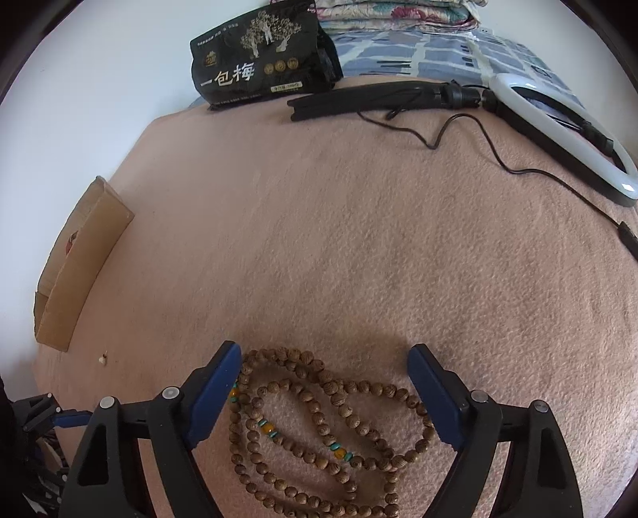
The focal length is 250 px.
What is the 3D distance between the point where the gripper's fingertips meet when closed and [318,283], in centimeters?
3.5

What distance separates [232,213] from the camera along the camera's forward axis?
0.623ft

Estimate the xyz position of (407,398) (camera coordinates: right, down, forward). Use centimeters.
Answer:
(4.0, 5.7, 9.9)

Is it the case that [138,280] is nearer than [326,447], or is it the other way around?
[326,447]

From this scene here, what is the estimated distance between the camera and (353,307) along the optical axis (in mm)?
130

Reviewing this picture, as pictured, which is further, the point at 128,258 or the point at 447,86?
the point at 128,258

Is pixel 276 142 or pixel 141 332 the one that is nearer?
pixel 141 332

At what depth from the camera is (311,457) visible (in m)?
0.096

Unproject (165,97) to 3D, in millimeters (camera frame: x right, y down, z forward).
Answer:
(-433, -497, 438)

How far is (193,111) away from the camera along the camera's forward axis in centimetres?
37.4

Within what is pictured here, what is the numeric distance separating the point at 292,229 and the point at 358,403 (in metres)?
0.116

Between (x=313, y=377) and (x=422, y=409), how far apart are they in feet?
0.181

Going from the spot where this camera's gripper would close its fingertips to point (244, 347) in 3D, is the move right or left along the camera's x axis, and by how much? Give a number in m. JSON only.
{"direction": "left", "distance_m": 0.047}

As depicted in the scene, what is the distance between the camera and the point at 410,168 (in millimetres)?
162

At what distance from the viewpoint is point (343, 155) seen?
0.186m

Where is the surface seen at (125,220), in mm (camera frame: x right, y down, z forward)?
(-267, -76, 249)

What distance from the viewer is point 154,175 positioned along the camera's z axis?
11.48 inches

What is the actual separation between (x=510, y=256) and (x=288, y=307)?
0.139 meters

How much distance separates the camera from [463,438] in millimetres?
53

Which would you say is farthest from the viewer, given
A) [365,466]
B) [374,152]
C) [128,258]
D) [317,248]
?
[128,258]

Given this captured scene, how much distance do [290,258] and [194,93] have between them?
73.8 cm

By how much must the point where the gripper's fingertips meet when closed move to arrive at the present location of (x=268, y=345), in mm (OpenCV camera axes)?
(-31, 3, 4)

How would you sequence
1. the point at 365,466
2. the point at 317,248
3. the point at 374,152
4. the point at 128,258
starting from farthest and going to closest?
1. the point at 128,258
2. the point at 374,152
3. the point at 317,248
4. the point at 365,466

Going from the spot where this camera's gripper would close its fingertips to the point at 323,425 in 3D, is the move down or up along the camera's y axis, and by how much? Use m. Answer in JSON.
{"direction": "down", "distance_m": 0.035}

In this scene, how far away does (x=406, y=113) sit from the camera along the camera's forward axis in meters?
0.196

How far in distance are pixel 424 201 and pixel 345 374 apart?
0.387ft

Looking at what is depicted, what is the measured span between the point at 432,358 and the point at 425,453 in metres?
0.051
